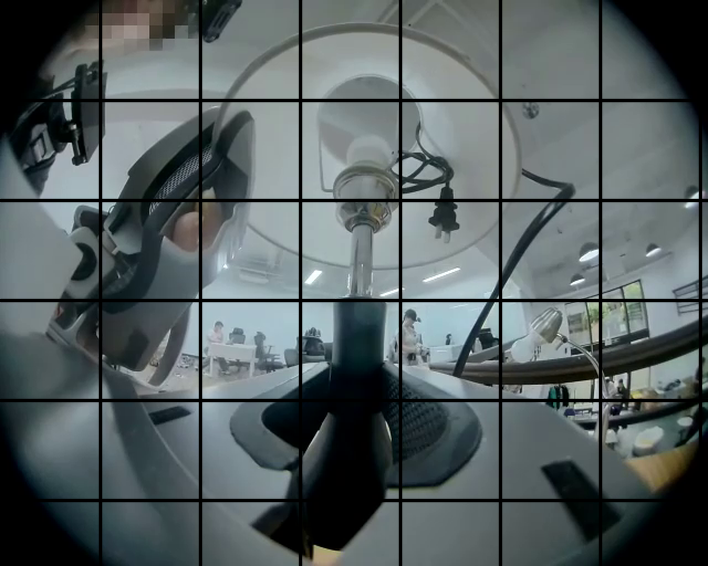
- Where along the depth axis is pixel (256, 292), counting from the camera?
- 16.9 feet
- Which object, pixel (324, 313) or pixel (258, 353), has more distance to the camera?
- pixel (324, 313)
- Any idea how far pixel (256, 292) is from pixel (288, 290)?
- 3.6 feet
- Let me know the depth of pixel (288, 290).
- 18.4 feet
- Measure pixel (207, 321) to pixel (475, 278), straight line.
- 27.5 feet
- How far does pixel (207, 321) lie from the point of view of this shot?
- 13.5 feet
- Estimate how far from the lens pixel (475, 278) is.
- 14.8 feet
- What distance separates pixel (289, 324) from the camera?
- 17.2 feet
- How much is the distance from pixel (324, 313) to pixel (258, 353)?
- 8.3 feet
